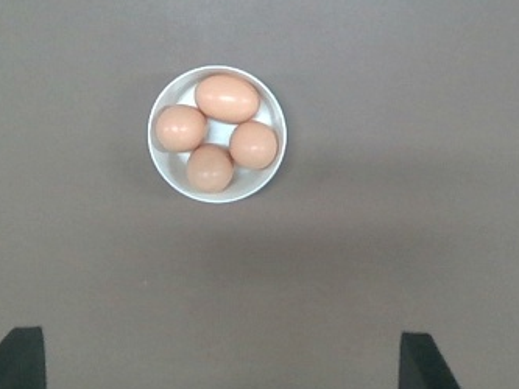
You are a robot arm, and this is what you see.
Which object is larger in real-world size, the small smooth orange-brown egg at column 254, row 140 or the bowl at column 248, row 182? The bowl
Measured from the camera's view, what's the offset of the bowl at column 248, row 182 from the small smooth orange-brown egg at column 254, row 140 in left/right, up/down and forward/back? 0.6cm to the left / 3.7cm down / 1.5cm forward
